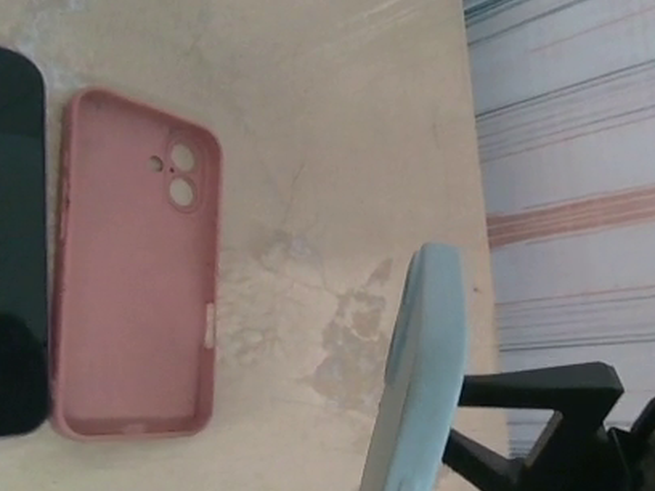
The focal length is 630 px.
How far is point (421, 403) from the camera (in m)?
0.131
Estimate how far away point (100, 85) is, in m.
0.276
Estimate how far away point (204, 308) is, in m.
0.310
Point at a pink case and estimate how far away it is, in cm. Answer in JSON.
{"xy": [138, 243], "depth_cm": 28.5}
